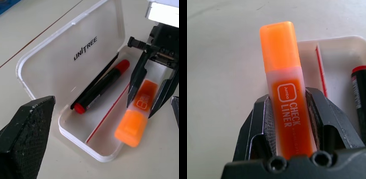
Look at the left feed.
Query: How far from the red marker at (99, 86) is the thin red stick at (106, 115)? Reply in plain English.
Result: The vector from the thin red stick at (106, 115) to the red marker at (99, 86) has a length of 1.7 inches.
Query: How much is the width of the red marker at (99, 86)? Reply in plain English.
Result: The red marker at (99, 86) has a width of 0.7 inches.
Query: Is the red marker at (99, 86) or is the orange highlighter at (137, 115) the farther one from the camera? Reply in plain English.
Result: Looking at the red marker at (99, 86) and the orange highlighter at (137, 115), the one further back is the red marker.
